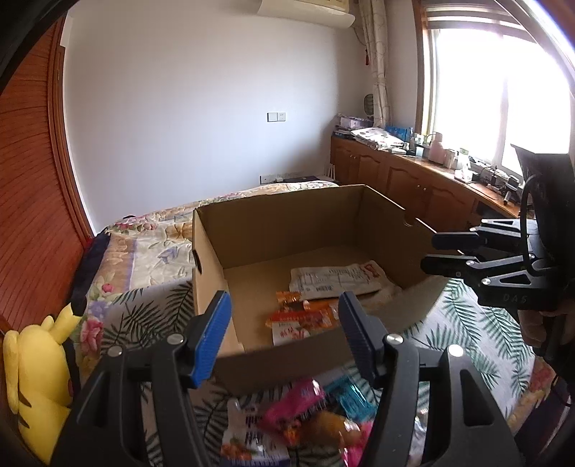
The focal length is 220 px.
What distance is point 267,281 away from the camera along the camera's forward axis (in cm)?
35.4

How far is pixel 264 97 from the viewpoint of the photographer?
5.348 ft

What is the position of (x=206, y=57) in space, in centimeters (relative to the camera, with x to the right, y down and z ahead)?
(-63.9, -145.5, 123.9)

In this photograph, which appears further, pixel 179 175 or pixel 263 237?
pixel 179 175

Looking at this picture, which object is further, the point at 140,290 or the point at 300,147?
the point at 300,147

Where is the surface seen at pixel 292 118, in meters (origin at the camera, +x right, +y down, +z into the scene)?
(0.061, -1.112, 1.821)

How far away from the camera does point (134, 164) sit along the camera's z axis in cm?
147.2

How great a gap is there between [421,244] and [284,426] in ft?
0.960

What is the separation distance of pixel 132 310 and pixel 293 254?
0.305m

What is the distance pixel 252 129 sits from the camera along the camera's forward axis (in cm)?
175.1

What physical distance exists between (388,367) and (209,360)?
0.224 ft

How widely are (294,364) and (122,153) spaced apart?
200.1cm

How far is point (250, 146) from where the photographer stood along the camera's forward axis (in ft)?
6.013

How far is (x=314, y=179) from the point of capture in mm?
2147

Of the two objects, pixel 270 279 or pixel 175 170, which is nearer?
pixel 270 279

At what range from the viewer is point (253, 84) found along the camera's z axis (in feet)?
5.007

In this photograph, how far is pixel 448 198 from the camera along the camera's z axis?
1070mm
